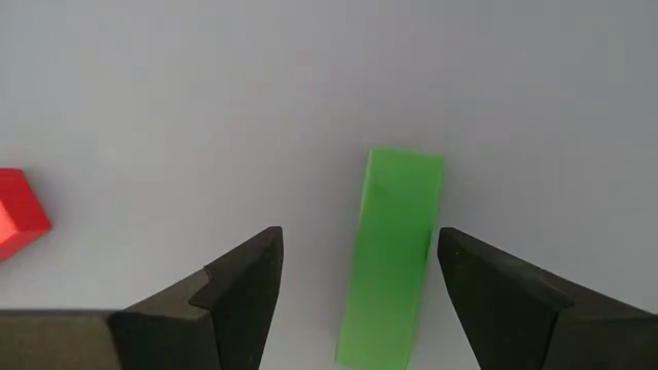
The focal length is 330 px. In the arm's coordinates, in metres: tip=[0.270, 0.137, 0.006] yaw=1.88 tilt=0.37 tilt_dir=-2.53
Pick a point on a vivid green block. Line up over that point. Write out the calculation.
Vivid green block: at (391, 252)
Going straight down, the gripper lands at: (362, 246)
Gap right in the image: about 0.009 m
Gap up in the image: about -0.002 m
Image right, in the arm's axes = (cos(yaw), sin(yaw)) = (cos(1.88), sin(1.88)) = (-0.304, 0.953)
Image up, in the arm's axes = (-sin(yaw), cos(yaw)) = (-0.953, -0.304)
Move = gap right * image right + gap up * image up = 0.009 * (-0.304, 0.953) + (-0.002) * (-0.953, -0.304) = (-0.001, 0.009) m
New position = tip + move = (0.270, 0.137) + (-0.001, 0.009) = (0.269, 0.146) m
Length of the move = sqrt((-0.001)^2 + 0.009^2) = 0.009 m
Lined up to begin with (within 0.02 m)? 0.009 < 0.02, so yes
